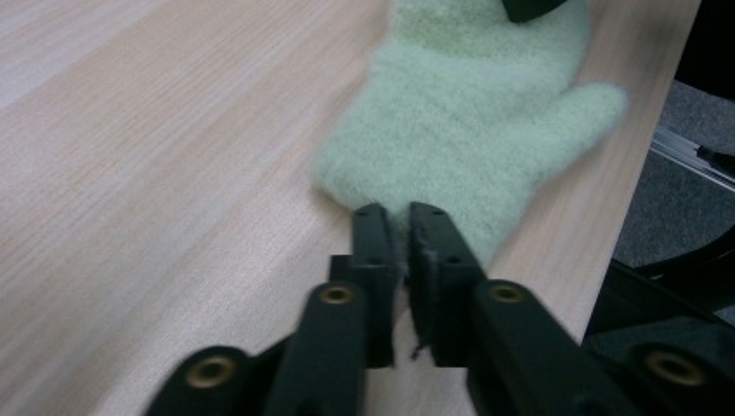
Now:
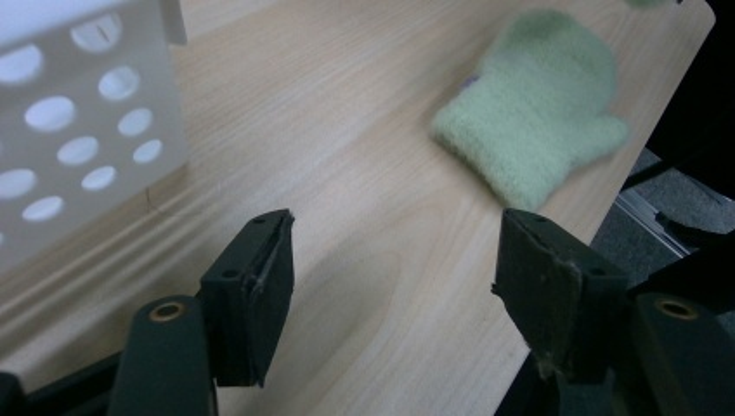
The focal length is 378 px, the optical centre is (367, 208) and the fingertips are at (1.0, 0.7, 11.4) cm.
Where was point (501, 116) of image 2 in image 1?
[399, 145]
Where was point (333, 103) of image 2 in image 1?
[175, 182]
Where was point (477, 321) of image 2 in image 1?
out of view
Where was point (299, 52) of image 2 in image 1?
[124, 117]
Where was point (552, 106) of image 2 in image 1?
[482, 103]
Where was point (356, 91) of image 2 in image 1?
[211, 152]
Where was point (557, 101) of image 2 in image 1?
[489, 93]
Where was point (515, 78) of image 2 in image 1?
[416, 74]
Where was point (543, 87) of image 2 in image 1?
[463, 76]
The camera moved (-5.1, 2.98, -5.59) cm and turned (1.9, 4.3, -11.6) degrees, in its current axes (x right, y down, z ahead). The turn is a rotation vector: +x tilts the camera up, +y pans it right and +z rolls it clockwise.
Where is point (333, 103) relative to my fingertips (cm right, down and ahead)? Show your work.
Match in image 1: (175, 182)
Lens distortion: small
With the camera's turn undone = (175, 182) rotated by (-1.9, -4.3, 11.6) degrees = (147, 151)
Disparity in x = 147 - 333 = -186 px
Pixels from centre = 147 - 367 = -220 px
Depth = (focal length * move right - pixels from centre * move ahead) / disparity = (378 * (-5.1) - (-220) * (-5.59)) / (-186) = (-1927.8 - 1229.8) / (-186) = -3157.6 / (-186) = 17.0 cm
Right of the camera = (x - centre x) * depth / focal length = (333 - 367) * 17.0 / 378 = -1.5 cm
Down from the camera = (y - centre y) * depth / focal length = (103 - 208) * 17.0 / 378 = -4.7 cm
Offset = (right, down, depth) - fingertips = (-1.5, -4.7, 17.0) - (1.0, 0.7, 11.4) = (-2.5, -5.4, 5.6) cm
If I closed now, would that point be between the fingertips? no
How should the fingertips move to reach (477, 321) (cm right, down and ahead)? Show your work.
Match in image 1: out of view, so can't triangulate
Estimated depth ~ 14.3 cm
Right of the camera = (x - centre x) * depth / focal length = (477 - 367) * 14.3 / 378 = 4.2 cm
Down from the camera = (y - centre y) * depth / focal length = (321 - 208) * 14.3 / 378 = 4.3 cm
Offset = (right, down, depth) - fingertips = (4.2, 4.3, 14.3) - (1.0, 0.7, 11.4) = (3.2, 3.6, 2.9) cm
If I closed now, would that point be between the fingertips? no
